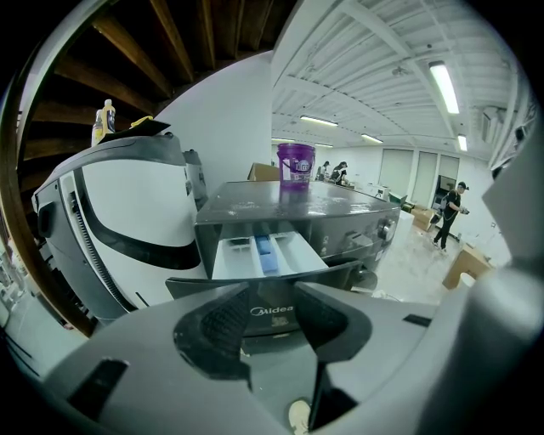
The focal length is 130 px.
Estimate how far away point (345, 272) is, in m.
0.131
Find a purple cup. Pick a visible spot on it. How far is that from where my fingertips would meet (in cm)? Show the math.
Where the fingertips would meet: pixel (279, 277), depth ≈ 11.0 cm
Purple cup: pixel (295, 164), depth ≈ 50.2 cm
Ahead = object depth - fingertip depth = 50.2 - 11.0 = 39.2 cm
Right of the fingertips ≈ 9.5 cm
Down from the fingertips ≈ -27.8 cm
Straight-line distance = √(ahead² + right² + down²) = √(39.2² + 9.5² + (-27.8)²) = 49.0 cm
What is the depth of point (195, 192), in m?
1.047
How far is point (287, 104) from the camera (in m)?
2.804
